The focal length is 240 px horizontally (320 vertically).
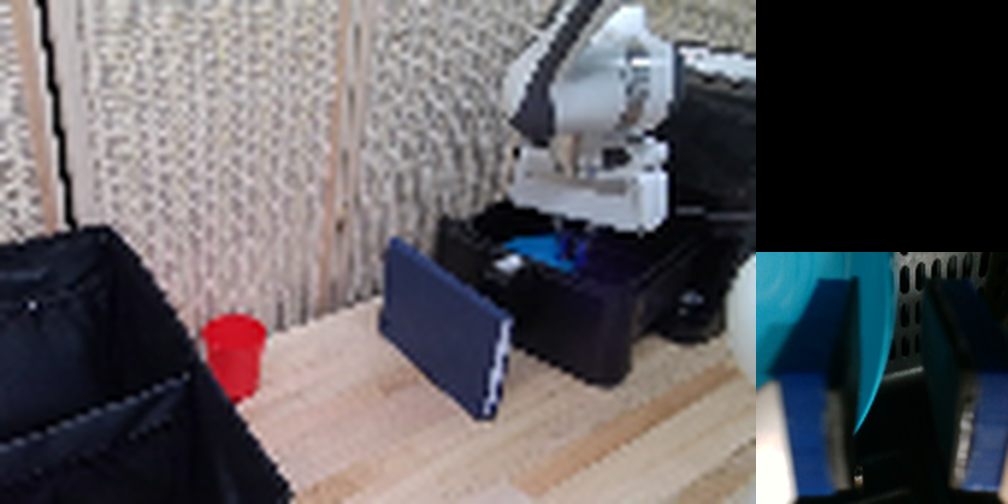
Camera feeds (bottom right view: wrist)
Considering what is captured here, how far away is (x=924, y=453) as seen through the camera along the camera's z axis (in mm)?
314

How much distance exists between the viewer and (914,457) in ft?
1.03

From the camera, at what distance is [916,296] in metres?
0.27

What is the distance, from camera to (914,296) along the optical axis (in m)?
0.27
